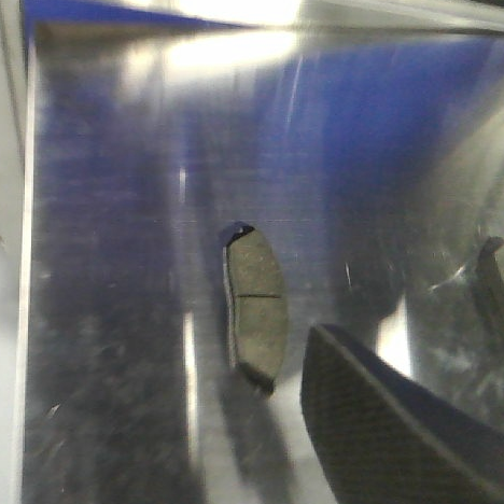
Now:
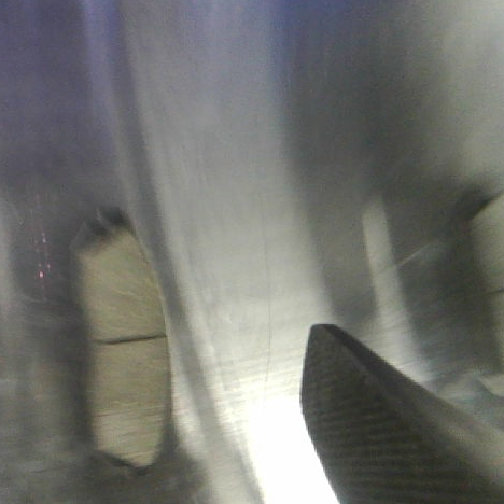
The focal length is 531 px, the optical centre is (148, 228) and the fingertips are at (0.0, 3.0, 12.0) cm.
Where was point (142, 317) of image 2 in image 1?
[268, 283]
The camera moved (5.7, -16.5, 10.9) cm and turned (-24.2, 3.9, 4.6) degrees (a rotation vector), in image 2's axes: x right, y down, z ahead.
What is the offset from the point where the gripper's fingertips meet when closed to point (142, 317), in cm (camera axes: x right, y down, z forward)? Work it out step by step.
Same point in image 1: (268, 283)
Lens distortion: small
Corrected for the turn = (268, 283) rotated by (24.2, -3.9, -4.6) degrees = (230, 44)
Disparity in y = 44 − 317 = -273 px
Pixels from centre = 44 − 228 = -184 px
Depth = (focal length × move down − pixels from centre × move ahead) / disparity = (531 × (-16.5) − (-184) × 10.9) / (-273) = (-8761.5 − (-2005.6)) / (-273) = -6755.9 / (-273) = 24.7 cm
Right of the camera = (x − centre x) × depth / focal length = (142 − 148) × 24.7 / 531 = -0.3 cm
Down from the camera = (y − centre y) × depth / focal length = (317 − 228) × 24.7 / 531 = 4.1 cm
From the fingertips = (right, down, depth) − fingertips = (-0.3, 4.1, 24.7) − (0.0, 3.0, 12.0) = (-0.3, 1.1, 12.7) cm
If I closed now, would that point be between the fingertips? no
